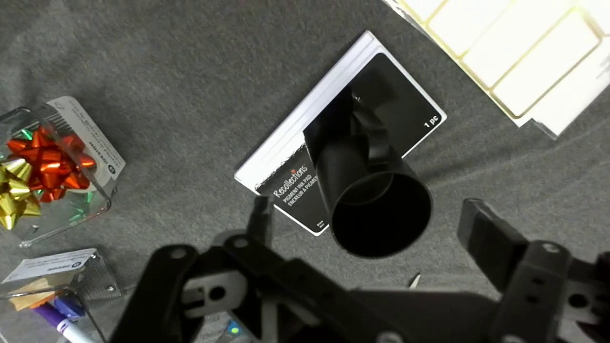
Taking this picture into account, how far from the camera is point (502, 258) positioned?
129 millimetres

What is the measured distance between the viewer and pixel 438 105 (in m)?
0.378

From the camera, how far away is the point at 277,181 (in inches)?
15.39

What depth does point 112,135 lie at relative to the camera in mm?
357

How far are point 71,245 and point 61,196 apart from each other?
0.421 ft

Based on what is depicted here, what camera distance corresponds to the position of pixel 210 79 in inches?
13.45

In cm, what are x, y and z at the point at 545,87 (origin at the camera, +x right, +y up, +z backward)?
(26.1, 9.3, -38.1)

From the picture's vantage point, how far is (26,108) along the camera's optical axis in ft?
0.948

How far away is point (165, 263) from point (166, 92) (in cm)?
27.9

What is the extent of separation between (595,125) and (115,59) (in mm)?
524

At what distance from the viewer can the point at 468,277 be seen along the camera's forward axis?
0.491m

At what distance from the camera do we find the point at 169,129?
360 mm

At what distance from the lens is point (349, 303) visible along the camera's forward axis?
0.263 feet

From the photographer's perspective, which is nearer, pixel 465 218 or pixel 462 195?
pixel 465 218

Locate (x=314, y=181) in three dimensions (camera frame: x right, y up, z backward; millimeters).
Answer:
(10, -9, -396)

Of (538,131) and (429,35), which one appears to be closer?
(429,35)

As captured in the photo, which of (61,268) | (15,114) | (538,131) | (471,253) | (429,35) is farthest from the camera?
(538,131)

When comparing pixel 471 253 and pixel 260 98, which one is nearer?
pixel 471 253

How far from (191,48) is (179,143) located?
98mm

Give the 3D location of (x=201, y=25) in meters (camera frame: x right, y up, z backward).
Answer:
(-0.095, 0.135, -0.318)

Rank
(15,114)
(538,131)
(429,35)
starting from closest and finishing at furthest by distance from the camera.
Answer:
1. (15,114)
2. (429,35)
3. (538,131)

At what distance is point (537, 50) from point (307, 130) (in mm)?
251

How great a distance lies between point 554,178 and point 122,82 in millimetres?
505
